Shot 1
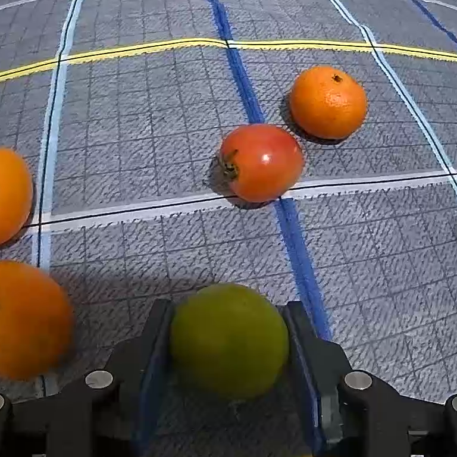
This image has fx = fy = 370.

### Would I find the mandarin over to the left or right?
right

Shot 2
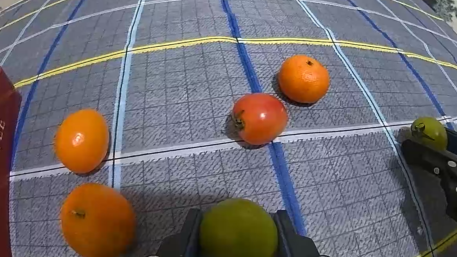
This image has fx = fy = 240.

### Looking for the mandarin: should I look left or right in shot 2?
right

